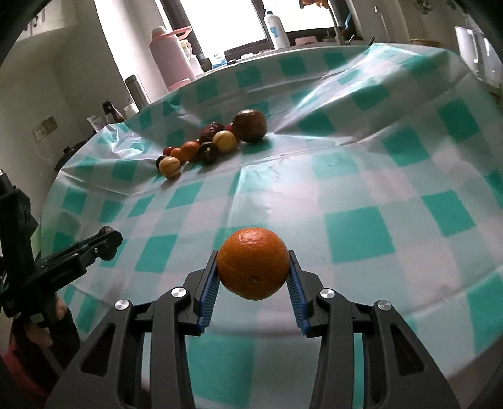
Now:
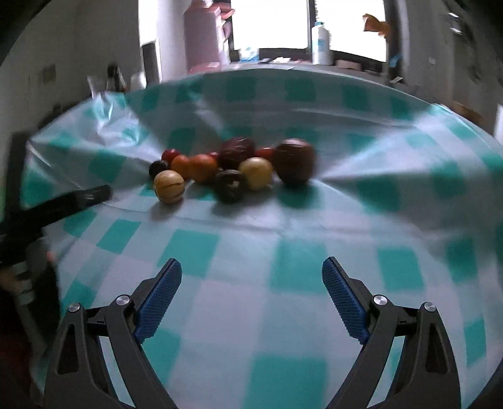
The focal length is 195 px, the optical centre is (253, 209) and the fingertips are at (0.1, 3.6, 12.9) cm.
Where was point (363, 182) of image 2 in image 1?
[301, 122]
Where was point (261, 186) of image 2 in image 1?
[230, 148]
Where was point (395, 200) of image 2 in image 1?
[329, 125]
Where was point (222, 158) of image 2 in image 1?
[201, 140]
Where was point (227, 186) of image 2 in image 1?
[204, 152]
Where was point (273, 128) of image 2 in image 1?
[236, 110]
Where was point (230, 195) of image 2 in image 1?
[207, 158]
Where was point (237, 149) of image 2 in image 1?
[210, 130]
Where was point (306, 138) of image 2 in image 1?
[260, 108]
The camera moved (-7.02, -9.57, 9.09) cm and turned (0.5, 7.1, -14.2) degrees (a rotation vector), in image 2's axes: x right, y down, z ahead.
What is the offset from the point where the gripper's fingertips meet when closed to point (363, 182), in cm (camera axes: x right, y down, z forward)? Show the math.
Same point in image 1: (301, 122)
Lens distortion: too large to triangulate
Estimated depth ≈ 24.2 cm
Right of the camera ≈ 15.7 cm
Down from the camera ≈ -3.7 cm
Offset = (right, down, depth) - fingertips = (15.7, -3.7, 24.2) - (0.1, 3.6, 12.9) = (15.6, -7.3, 11.3) cm
Would closing now pinch that exact spot? no
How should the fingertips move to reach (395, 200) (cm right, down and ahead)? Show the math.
Same point in image 1: (329, 125)
Lens distortion: too large to triangulate
Estimated depth ≈ 21.0 cm
Right of the camera ≈ 19.1 cm
Down from the camera ≈ -1.2 cm
Offset = (right, down, depth) - fingertips = (19.1, -1.2, 21.0) - (0.1, 3.6, 12.9) = (19.0, -4.8, 8.1) cm
Would closing now pinch that exact spot? no
